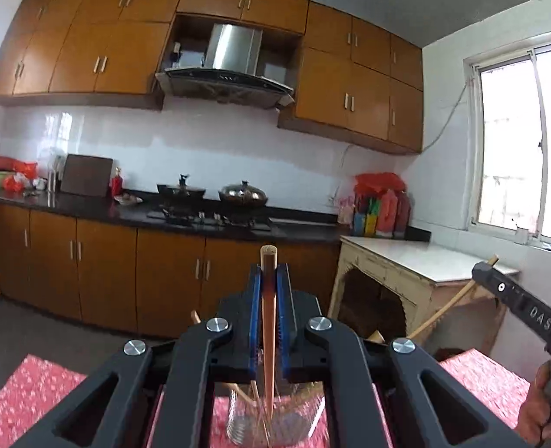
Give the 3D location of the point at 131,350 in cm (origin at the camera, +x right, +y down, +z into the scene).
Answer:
(-4.3, 3.9, 6.6)

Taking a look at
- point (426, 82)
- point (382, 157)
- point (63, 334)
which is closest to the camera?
point (63, 334)

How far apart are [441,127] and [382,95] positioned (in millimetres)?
506

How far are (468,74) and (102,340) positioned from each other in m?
2.911

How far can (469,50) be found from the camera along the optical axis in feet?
3.979

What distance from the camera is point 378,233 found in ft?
6.081

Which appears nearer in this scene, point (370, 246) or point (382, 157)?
point (370, 246)

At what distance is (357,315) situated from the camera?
4.043ft

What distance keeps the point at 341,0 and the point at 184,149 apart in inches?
65.23

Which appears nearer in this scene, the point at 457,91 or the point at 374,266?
the point at 374,266

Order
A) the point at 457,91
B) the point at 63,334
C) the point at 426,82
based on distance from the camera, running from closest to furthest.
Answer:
the point at 63,334 < the point at 457,91 < the point at 426,82

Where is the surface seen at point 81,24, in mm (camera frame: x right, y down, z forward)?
(-1299, -1298, 1047)

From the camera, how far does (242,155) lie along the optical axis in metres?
1.844

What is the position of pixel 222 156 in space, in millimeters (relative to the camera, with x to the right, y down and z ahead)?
(-373, -471, 1807)

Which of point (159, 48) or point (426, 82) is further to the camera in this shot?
point (426, 82)

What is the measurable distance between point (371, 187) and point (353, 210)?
0.233m

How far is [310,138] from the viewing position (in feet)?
6.389

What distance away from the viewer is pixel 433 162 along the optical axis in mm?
1694

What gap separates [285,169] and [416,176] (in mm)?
1042

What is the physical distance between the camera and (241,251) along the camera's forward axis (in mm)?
1388

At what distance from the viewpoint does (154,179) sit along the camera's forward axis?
1.711m

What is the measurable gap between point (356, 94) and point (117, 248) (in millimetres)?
1741

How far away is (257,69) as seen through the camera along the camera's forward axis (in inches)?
69.17
